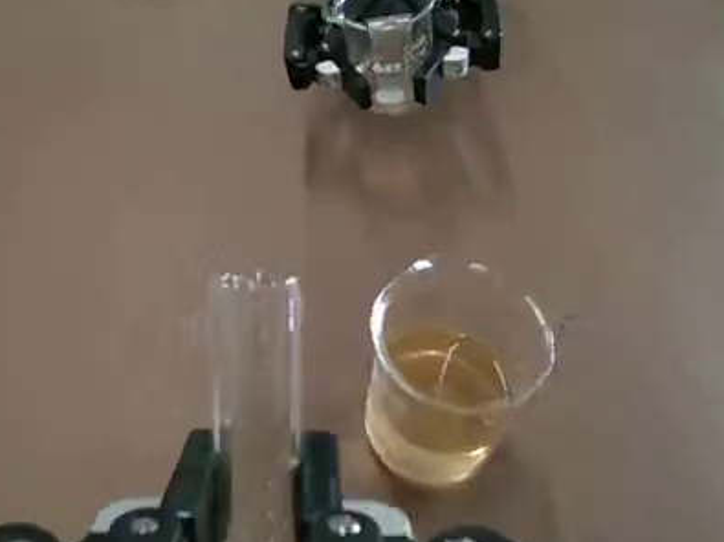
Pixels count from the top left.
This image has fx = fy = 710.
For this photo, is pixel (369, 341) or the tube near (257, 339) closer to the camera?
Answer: The tube near (257, 339), by the look of it.
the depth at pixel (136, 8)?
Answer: I'd say 59.1 cm.
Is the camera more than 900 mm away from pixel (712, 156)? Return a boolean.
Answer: False
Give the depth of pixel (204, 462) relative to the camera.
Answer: Somewhere near 13.5 cm.
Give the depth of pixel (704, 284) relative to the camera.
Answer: It's about 46.1 cm away.
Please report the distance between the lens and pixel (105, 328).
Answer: It's 40.6 cm away.
